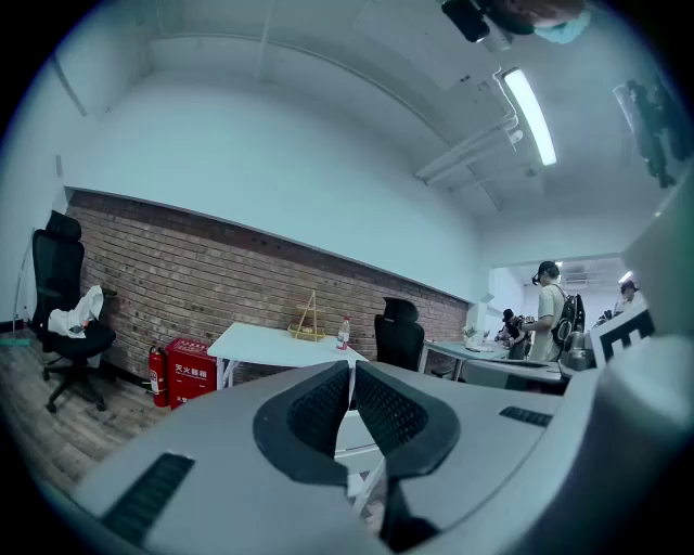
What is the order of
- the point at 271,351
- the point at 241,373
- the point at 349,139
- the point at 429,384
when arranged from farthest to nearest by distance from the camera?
the point at 349,139 → the point at 241,373 → the point at 271,351 → the point at 429,384

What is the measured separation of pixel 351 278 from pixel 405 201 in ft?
3.477

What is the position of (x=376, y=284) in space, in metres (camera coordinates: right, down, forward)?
(0.262, 0.045, 1.591)

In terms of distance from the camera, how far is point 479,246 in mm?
2558

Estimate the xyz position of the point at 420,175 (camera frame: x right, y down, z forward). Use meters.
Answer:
(0.885, -1.328, 1.778)

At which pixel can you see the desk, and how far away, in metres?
(271,340), 0.869 metres

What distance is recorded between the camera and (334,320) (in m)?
1.373

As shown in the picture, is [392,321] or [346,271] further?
[346,271]

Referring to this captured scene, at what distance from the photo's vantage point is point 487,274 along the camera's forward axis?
2347 mm

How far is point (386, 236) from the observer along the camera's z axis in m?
1.514

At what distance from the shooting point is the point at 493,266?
2294mm

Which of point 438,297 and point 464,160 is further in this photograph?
point 438,297

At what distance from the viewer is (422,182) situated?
72.85 inches

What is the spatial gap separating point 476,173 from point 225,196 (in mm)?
2927

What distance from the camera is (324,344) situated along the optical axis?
105.3 cm

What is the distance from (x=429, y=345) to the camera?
5.698 feet

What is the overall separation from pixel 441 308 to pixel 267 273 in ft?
7.034

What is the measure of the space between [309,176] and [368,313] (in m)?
1.314
